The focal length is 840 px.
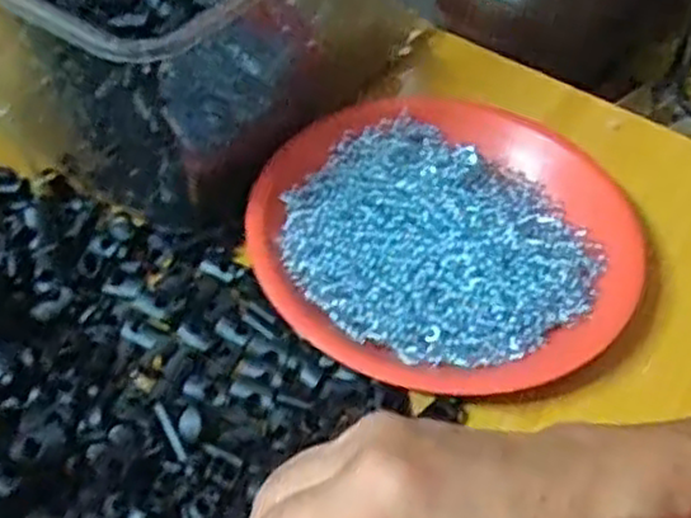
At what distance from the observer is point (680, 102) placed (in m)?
1.22

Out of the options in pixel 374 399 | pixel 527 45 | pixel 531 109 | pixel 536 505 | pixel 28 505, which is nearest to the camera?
pixel 536 505

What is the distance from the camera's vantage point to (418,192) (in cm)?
42.8

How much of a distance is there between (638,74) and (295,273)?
932mm

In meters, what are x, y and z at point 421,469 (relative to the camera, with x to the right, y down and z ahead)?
(0.022, 0.061, 0.244)

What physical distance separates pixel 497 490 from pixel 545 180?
0.25m

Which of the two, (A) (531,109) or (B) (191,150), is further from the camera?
(A) (531,109)

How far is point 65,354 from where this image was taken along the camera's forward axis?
1.187ft

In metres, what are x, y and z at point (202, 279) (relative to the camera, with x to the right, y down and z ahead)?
(-0.071, 0.010, 0.416)

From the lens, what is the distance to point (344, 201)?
0.43 m

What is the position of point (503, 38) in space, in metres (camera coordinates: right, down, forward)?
(0.206, -0.286, 1.086)

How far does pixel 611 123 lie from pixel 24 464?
0.39 meters

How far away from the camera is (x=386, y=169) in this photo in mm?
437

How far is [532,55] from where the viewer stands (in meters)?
1.13

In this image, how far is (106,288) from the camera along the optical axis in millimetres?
407

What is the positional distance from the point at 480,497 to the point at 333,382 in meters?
0.14

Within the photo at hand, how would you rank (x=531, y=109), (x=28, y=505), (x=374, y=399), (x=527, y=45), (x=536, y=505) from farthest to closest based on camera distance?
(x=527, y=45), (x=531, y=109), (x=374, y=399), (x=28, y=505), (x=536, y=505)

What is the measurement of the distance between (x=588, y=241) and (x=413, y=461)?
220 millimetres

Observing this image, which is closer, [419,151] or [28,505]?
[28,505]

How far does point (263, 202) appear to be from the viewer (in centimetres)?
42.4

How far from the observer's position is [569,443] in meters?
0.27

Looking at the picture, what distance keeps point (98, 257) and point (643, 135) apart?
1.089 ft

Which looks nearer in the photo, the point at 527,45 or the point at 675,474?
the point at 675,474
